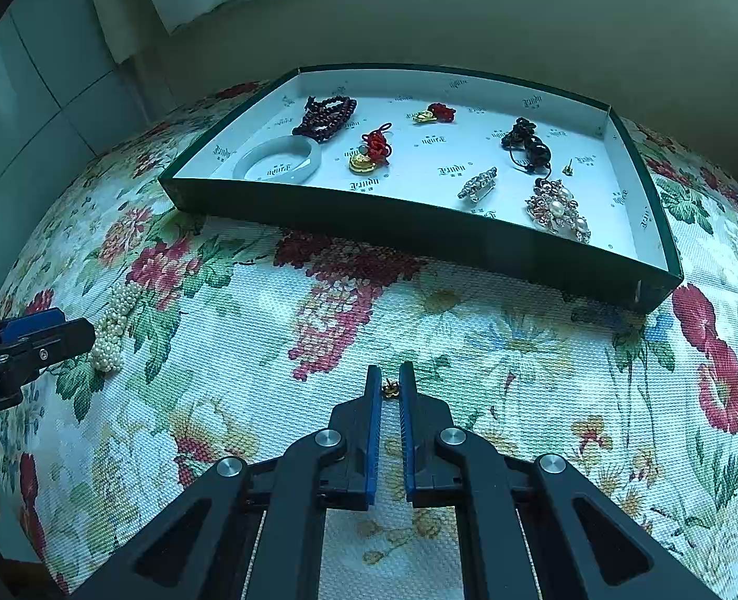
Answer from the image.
1. For this image, is the camera closer to the point at (138, 207) or not, when compared with the point at (515, 253)?
No
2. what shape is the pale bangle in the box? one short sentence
it's a round ring with an open middle.
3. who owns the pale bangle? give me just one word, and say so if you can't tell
unknown
4. I want to know how far the point at (238, 87) is from the camera. I need it in mm. Roughly is fine. Answer in a sentence.
The camera is 441 mm from the point at (238, 87).
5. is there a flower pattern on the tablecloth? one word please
yes
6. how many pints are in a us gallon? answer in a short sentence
there are 8 pints in a us gallon.
7. What's farther from the viewpoint: the point at (441, 118) or the green tray at (439, 238)? Answer in a sentence.
The point at (441, 118) is the farther one.
